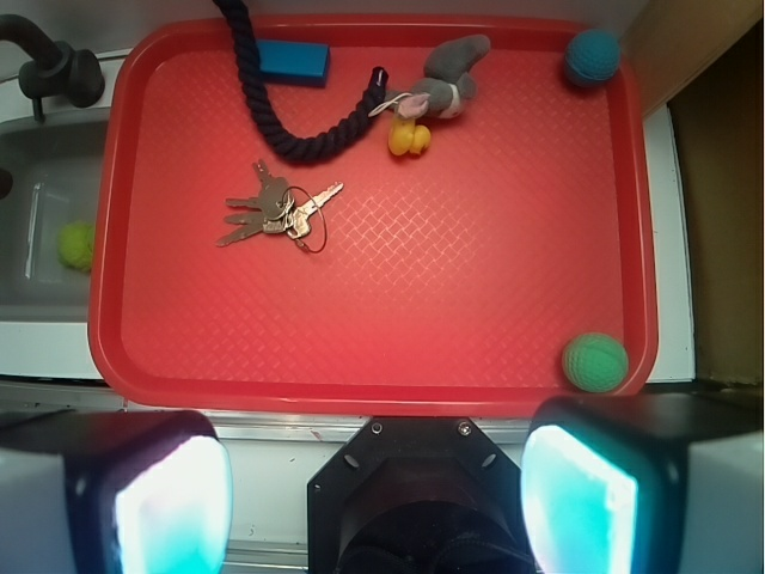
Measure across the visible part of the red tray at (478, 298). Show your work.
Physical span ≈ 42.6 cm
Edge pixels: (99, 216), (649, 216)
Span in the image = 649 - 99 = 550 px
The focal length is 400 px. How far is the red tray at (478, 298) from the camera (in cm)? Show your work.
Depth = focal length * physical span / span in the image = 400 * 42.6 / 550 = 31.0 cm
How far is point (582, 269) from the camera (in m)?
0.300
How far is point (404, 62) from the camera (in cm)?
31.4
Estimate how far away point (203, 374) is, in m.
0.303
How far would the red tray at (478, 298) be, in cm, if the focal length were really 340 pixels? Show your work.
Depth = focal length * physical span / span in the image = 340 * 42.6 / 550 = 26.3 cm
